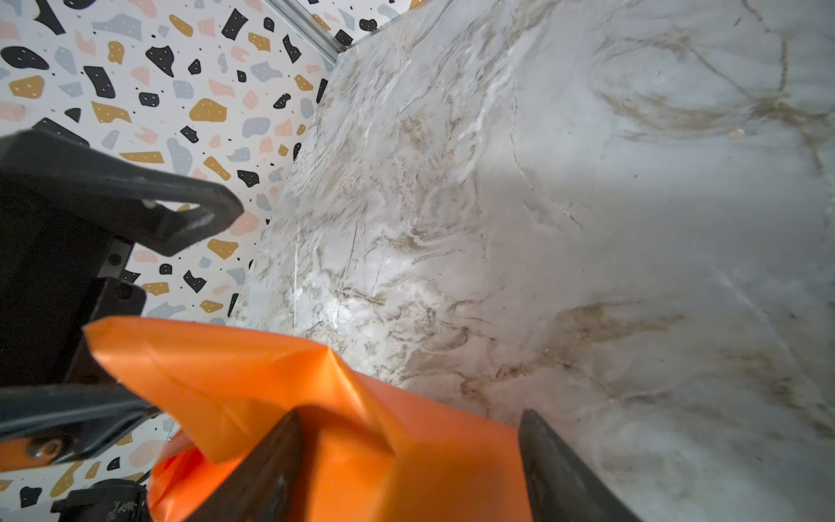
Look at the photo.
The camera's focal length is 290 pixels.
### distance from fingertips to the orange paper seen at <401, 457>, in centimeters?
2.0 cm

